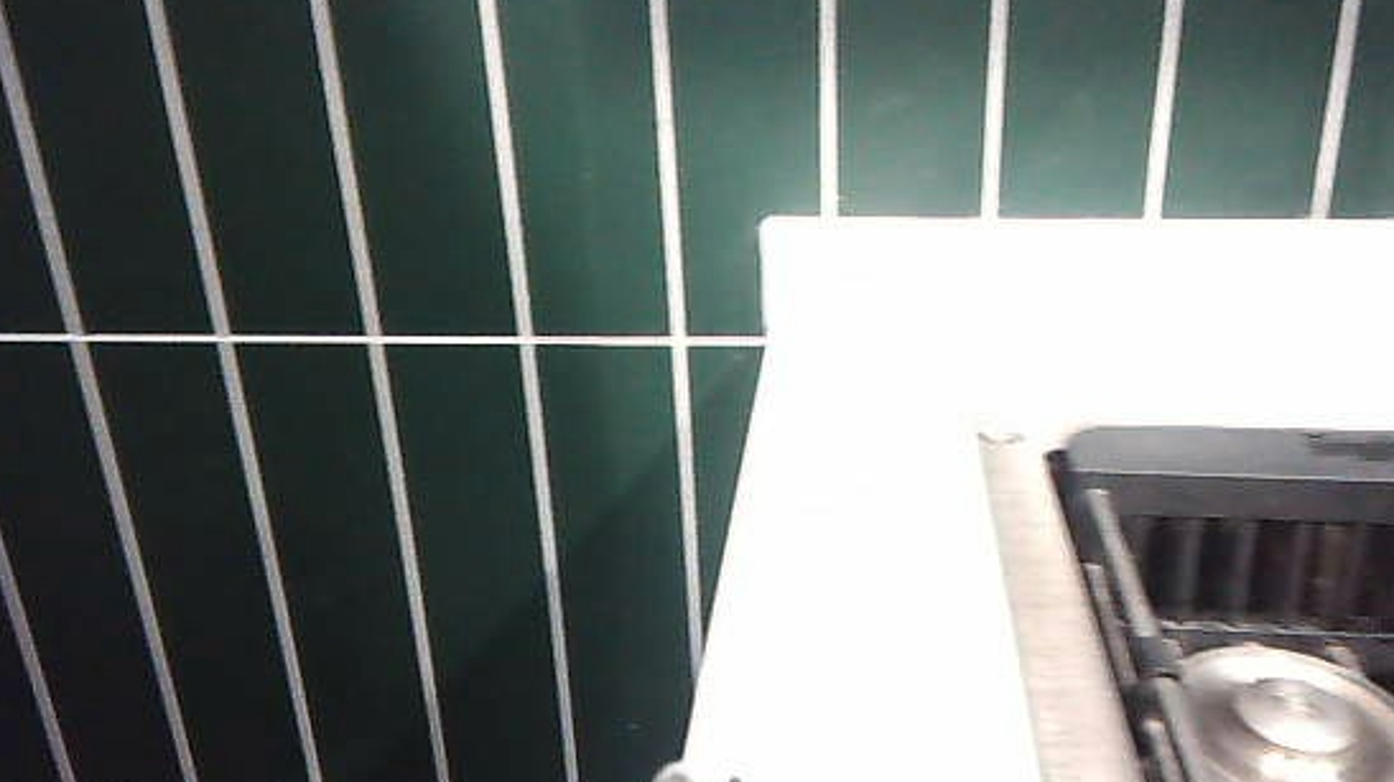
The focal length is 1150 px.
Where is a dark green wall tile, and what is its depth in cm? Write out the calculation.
Location: (365, 123)
Edge pixels: (338, 44), (475, 27)
Size in the image = sqrt((475 - 338)**2 + (44 - 27)**2) = 138 px
Actual size ~ 6.5 cm
Distance from the camera = focal length * actual size / size in the image = 1150 * 6.5 / 138 = 54.2 cm
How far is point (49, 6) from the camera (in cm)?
53.7
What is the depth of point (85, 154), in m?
0.562
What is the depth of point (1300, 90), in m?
0.529
